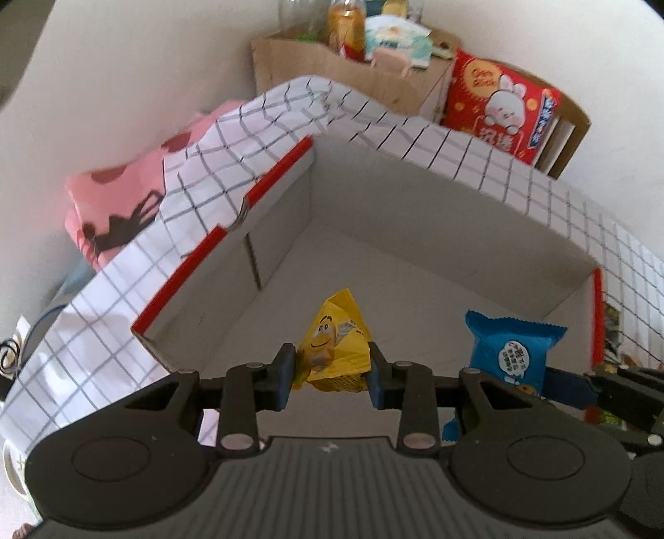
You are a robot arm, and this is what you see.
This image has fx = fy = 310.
true distance pixel (392, 171) to pixel (582, 226):
36 cm.
true distance pixel (255, 277) to pixel (391, 297):
12 cm.
true distance pixel (424, 44) to pixel (317, 342):
67 cm.
